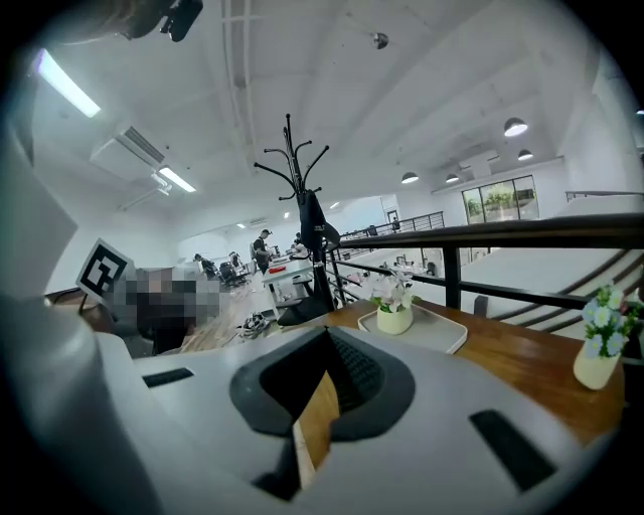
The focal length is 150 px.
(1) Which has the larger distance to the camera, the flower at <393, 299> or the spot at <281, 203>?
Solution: The spot at <281, 203>
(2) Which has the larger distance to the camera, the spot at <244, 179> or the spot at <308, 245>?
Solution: The spot at <244, 179>
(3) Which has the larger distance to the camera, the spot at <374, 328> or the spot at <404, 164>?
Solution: The spot at <404, 164>
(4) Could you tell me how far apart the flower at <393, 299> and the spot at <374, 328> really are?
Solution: ~0.5 feet
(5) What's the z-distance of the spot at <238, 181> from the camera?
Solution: ~12.0 feet
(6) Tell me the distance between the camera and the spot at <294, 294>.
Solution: ~11.5 feet
